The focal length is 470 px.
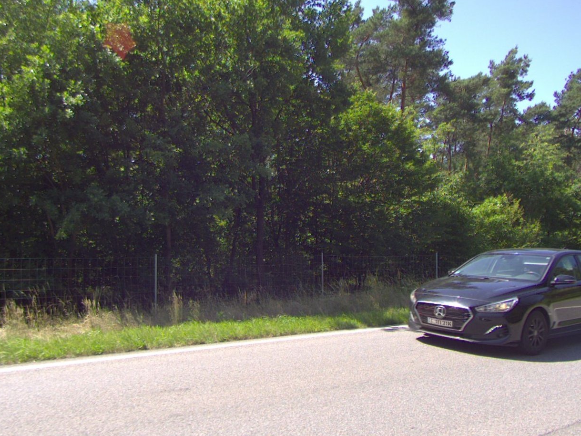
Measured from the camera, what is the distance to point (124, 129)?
11704mm

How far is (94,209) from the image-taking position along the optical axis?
387 inches

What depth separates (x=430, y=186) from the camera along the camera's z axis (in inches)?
861

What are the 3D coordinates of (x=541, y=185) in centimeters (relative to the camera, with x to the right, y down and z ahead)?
(1600, -195, 3293)

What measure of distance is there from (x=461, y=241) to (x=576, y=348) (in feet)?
50.5

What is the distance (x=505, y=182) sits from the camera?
32.7 meters

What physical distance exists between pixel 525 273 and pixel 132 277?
9.79 m

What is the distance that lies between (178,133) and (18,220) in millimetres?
5193

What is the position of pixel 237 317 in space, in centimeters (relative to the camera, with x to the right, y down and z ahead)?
(-109, 196, 943)

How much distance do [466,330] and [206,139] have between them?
705 centimetres

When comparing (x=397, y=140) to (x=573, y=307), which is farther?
(x=397, y=140)

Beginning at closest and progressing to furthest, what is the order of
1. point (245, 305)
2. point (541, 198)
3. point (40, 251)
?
point (245, 305), point (40, 251), point (541, 198)

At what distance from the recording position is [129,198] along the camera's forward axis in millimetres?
12081

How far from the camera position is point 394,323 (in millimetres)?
8992

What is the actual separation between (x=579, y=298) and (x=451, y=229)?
14911 mm

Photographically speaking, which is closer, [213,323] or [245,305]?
[213,323]

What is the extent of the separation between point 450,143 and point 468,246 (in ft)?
77.8

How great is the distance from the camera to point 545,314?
7.64 m

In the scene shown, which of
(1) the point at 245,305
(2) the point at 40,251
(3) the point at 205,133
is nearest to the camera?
(1) the point at 245,305

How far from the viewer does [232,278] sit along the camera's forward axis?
21911 mm

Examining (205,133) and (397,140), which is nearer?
(205,133)

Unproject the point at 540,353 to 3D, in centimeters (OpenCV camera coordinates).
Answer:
(339, 180, 689)

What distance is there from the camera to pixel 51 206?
992 centimetres
